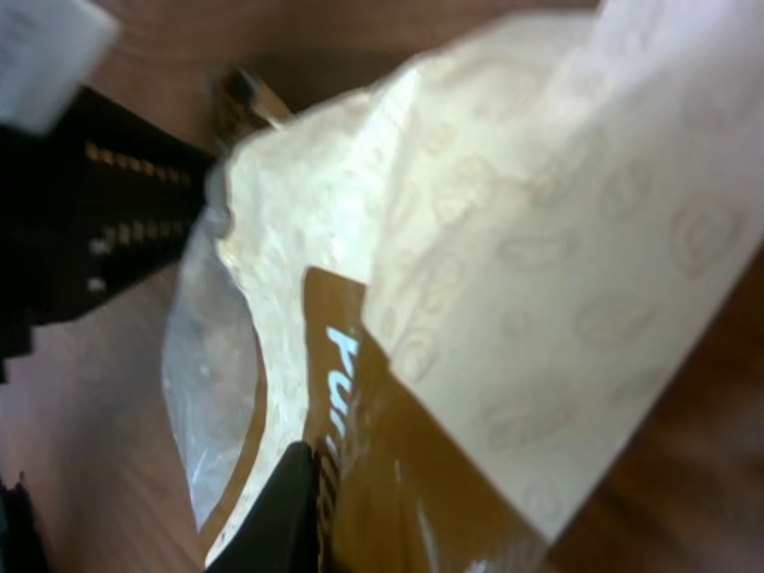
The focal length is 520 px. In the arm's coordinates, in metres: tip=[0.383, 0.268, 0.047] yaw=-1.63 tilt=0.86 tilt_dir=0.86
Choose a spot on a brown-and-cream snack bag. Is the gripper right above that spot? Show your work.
Brown-and-cream snack bag: pixel (502, 217)
Spot straight below the gripper: (504, 424)
Error right in the image ≈ 0.001 m
Error up in the image ≈ 0.055 m
Image right, in the arm's axes = (cos(yaw), sin(yaw)) = (cos(-1.63), sin(-1.63)) = (-0.059, -0.998)
Image up, in the arm's axes = (-sin(yaw), cos(yaw)) = (0.998, -0.059)
Move = error right × image right + error up × image up = 0.001 × (-0.059, -0.998) + 0.055 × (0.998, -0.059) = (0.055, -0.004) m
New position = tip + move = (0.383, 0.268) + (0.055, -0.004) = (0.438, 0.264) m
Distance to move = √(0.055² + (-0.004)²) = 0.055 m
Lined up (within 0.02 m)? 0.055 ≥ 0.02, so no
